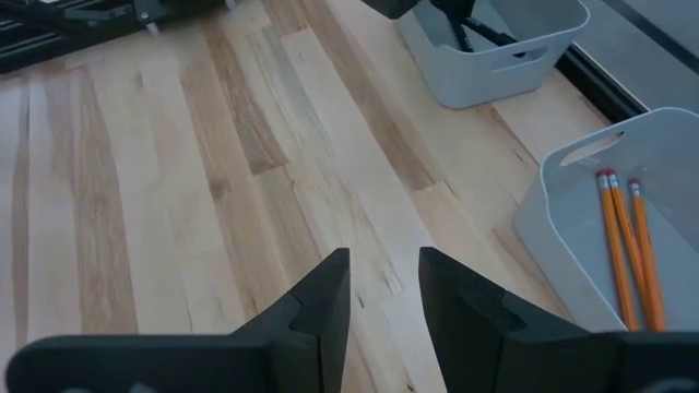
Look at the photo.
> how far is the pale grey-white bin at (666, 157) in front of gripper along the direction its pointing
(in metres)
Approx. 0.188 m
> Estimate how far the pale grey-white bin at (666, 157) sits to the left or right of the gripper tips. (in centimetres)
24.9 cm to the right
